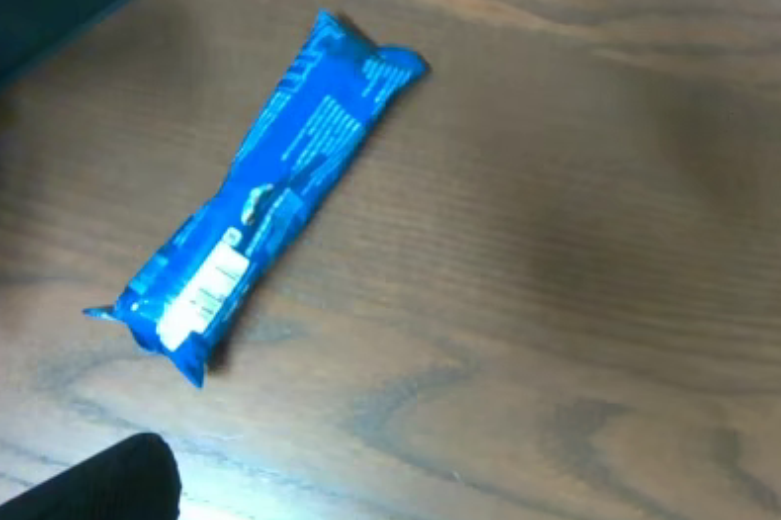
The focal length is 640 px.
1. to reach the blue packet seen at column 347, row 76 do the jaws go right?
No
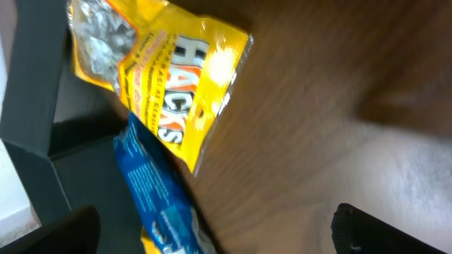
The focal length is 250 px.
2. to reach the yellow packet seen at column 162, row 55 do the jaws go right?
No
